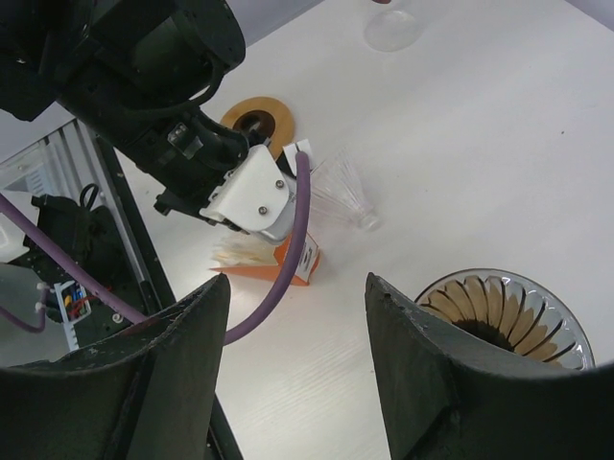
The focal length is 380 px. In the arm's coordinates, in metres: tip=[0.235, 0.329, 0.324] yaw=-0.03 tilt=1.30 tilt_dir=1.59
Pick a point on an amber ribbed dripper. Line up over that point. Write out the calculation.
Amber ribbed dripper: at (494, 312)
Going straight down, the gripper lands at: (351, 361)
Error right in the picture ≈ 0.116 m
Error up in the picture ≈ 0.016 m
Picture right, in the arm's axes = (cos(yaw), sin(yaw)) = (cos(-0.03), sin(-0.03)) = (1.000, -0.030)
Picture up, in the arm's axes = (-sin(yaw), cos(yaw)) = (0.030, 1.000)
Move = error right · picture right + error up · picture up = 0.116 · (1.000, -0.030) + 0.016 · (0.030, 1.000) = (0.116, 0.013) m
Goal = tip + move = (0.235, 0.329) + (0.116, 0.013) = (0.351, 0.342) m
Length of the move = √(0.116² + 0.013²) = 0.117 m
Lined up already (within 0.02 m)? 0.117 ≥ 0.02, so no
